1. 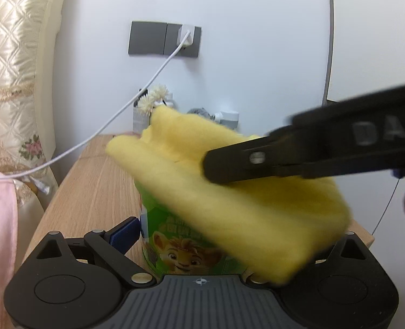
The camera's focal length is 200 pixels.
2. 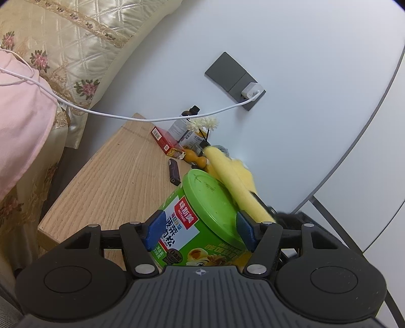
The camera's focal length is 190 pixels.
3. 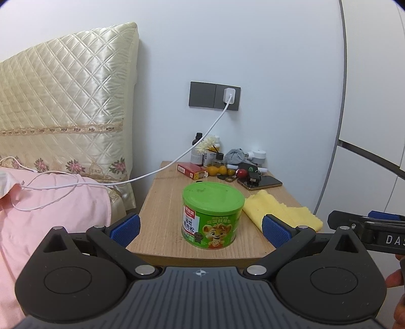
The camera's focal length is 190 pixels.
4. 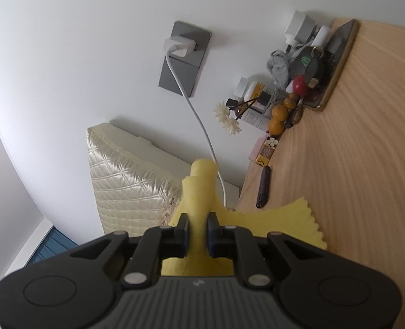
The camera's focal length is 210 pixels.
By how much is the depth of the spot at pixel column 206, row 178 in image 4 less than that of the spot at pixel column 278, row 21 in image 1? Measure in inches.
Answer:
13.9 inches
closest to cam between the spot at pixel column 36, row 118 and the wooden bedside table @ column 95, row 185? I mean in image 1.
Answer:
the wooden bedside table @ column 95, row 185
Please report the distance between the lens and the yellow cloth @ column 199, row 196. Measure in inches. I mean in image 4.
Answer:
5.4 inches
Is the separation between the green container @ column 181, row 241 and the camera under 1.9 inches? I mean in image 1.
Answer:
no
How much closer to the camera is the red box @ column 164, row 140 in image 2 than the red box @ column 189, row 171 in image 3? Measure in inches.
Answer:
5.6 inches
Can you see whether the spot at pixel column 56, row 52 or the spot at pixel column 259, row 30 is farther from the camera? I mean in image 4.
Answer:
the spot at pixel column 56, row 52
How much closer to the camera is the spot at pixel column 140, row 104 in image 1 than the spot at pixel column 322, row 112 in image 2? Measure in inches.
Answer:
5.9 inches
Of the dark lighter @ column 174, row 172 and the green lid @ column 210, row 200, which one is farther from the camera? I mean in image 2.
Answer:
the dark lighter
